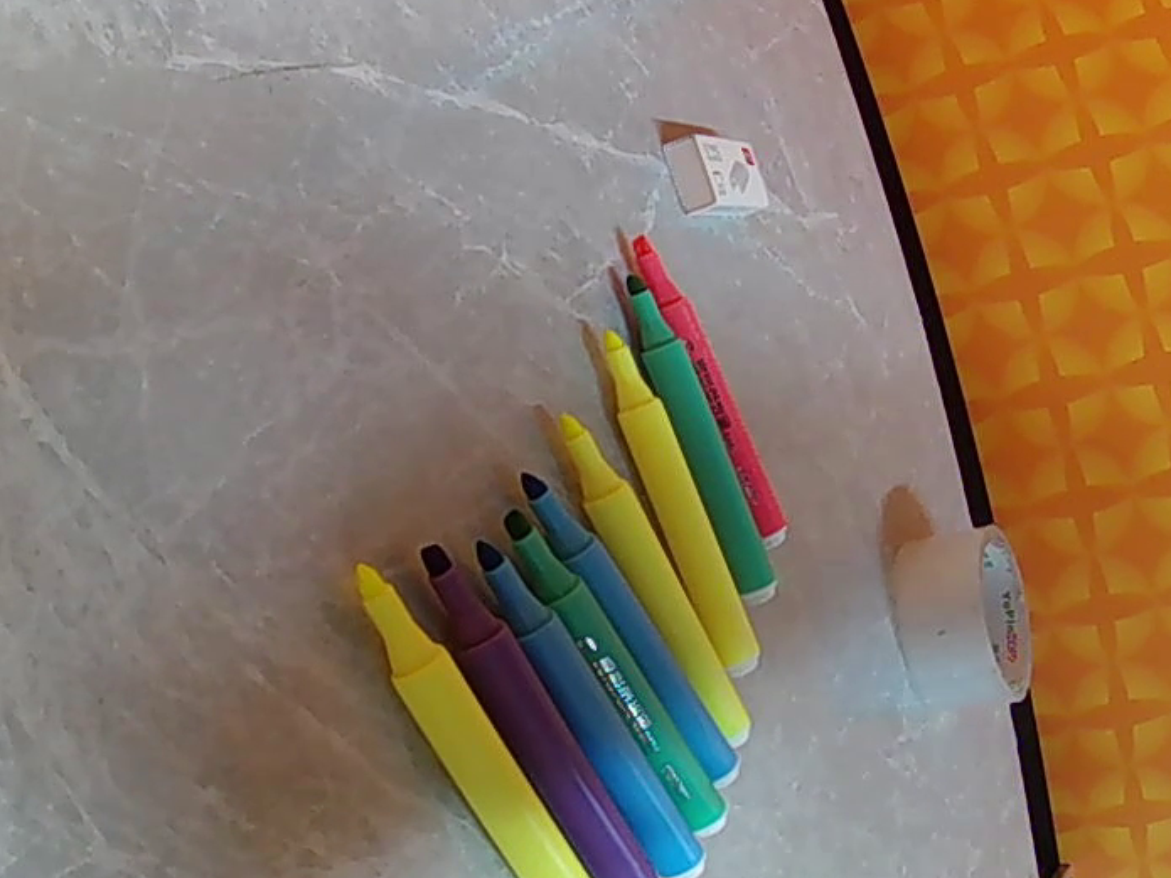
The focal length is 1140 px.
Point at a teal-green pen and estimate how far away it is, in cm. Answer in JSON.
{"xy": [668, 366], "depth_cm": 37.2}
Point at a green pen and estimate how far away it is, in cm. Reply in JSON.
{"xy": [561, 594], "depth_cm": 30.4}
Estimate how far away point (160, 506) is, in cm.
21.8
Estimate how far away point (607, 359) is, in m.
0.35
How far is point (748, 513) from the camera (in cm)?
39.2
